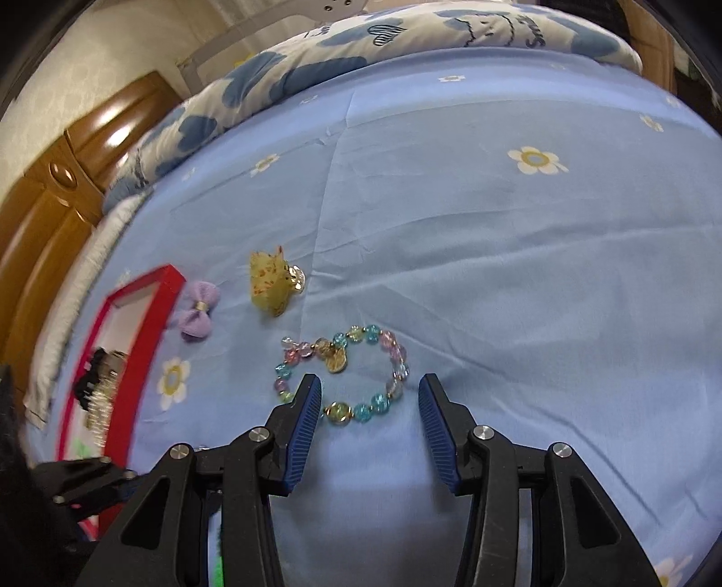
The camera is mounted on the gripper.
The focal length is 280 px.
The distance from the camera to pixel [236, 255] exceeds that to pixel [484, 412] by 12.4 cm.
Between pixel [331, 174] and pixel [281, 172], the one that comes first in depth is pixel [331, 174].
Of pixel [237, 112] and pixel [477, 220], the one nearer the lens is pixel [477, 220].
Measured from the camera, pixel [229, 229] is 26.1 cm away.
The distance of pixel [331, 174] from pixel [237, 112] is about 63.8 cm.
